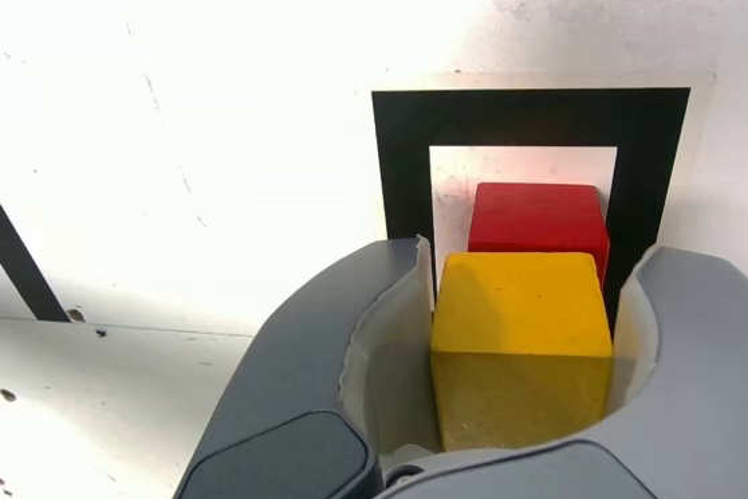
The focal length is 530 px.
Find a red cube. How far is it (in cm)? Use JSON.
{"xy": [538, 217], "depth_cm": 16.0}
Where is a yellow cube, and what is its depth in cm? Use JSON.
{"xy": [519, 330], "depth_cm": 11.6}
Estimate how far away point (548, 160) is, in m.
0.174
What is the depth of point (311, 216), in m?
0.201
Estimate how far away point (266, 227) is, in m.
0.208
